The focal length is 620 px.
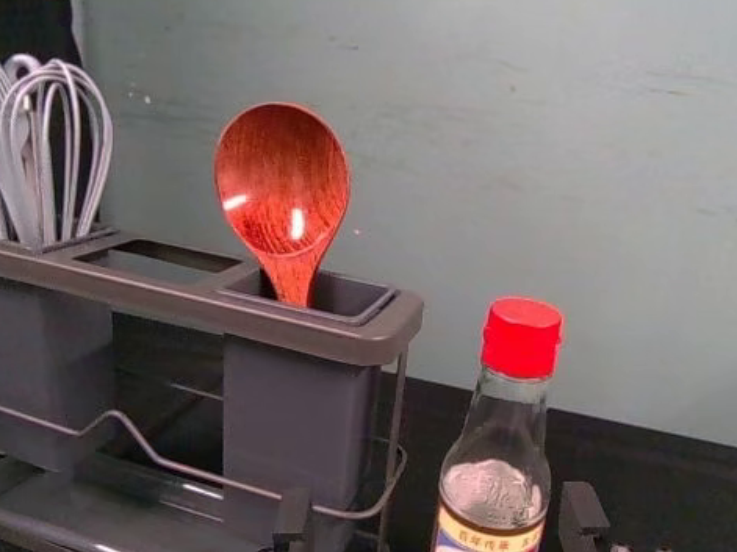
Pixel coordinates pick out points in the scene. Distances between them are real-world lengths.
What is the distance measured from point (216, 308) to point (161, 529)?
16.2cm

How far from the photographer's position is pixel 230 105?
838 mm

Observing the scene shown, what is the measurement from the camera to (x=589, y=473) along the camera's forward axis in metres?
0.425

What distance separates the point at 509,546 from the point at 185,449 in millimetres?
252

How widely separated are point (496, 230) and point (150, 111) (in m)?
0.509

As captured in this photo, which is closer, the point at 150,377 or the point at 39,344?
the point at 39,344

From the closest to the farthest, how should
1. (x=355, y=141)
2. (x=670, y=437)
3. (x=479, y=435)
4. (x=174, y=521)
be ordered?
(x=479, y=435)
(x=174, y=521)
(x=670, y=437)
(x=355, y=141)

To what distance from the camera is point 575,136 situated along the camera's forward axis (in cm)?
72.1

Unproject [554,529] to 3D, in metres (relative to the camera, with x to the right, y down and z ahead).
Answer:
(0.113, 0.154, 0.368)

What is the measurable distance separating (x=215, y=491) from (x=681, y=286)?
1.993 ft

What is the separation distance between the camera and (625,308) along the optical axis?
759 mm

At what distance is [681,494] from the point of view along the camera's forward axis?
1.336ft

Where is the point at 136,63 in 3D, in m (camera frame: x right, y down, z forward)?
(-0.319, -0.294, 0.862)

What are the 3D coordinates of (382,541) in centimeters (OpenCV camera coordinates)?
(0.7, 12.4, 28.6)

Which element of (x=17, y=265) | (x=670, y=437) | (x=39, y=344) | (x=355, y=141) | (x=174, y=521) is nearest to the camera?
(x=17, y=265)

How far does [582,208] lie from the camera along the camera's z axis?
741 millimetres

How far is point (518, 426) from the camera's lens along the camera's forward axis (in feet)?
0.776

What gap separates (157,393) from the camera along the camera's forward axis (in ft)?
1.571

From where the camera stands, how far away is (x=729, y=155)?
0.677 m

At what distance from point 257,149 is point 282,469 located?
0.140m

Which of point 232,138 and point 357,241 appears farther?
point 357,241

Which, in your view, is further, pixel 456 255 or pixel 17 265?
pixel 456 255

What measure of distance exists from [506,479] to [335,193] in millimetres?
140
